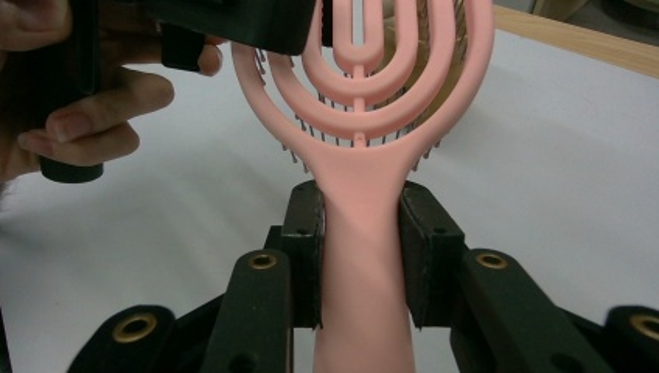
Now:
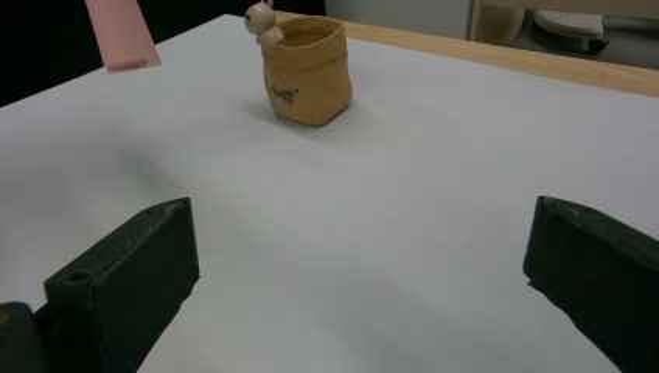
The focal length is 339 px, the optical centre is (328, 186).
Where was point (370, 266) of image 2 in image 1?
hidden
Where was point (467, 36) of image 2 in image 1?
[531, 7]
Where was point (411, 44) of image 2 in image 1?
[515, 26]
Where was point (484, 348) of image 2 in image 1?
out of view
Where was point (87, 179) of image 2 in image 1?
[173, 163]
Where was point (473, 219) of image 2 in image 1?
[638, 277]
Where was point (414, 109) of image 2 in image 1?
[540, 119]
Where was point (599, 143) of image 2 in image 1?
out of view
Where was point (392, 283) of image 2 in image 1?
hidden
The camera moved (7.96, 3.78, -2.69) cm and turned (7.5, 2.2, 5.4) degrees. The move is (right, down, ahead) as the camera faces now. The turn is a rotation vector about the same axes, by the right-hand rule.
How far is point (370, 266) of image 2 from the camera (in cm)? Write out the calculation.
Same point in image 1: hidden, so can't triangulate
Estimated depth: about 20.1 cm
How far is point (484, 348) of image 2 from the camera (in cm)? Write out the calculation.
Same point in image 1: out of view, so can't triangulate
Estimated depth: about 15.9 cm
